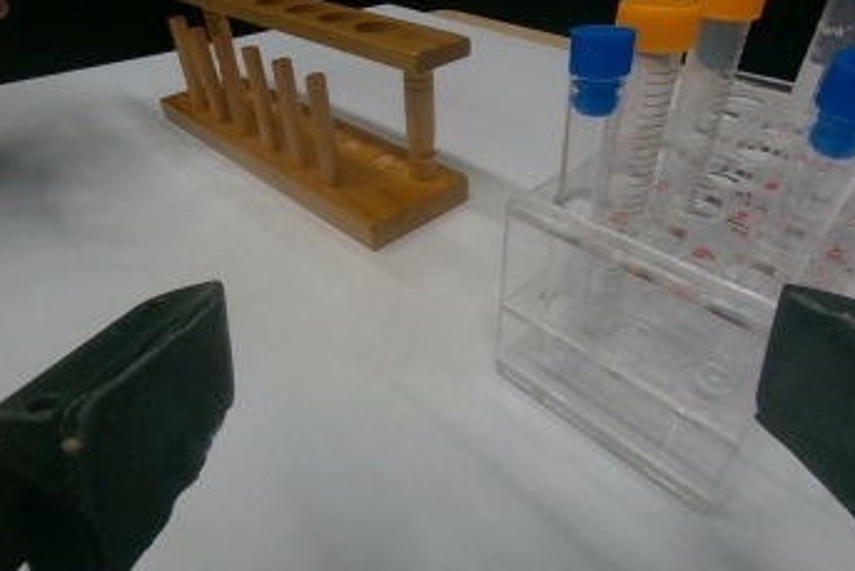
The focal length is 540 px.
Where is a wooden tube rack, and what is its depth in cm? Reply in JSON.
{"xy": [375, 185], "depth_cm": 28.1}
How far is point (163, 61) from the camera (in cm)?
50.9
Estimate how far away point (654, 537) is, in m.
0.15
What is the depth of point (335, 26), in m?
0.27
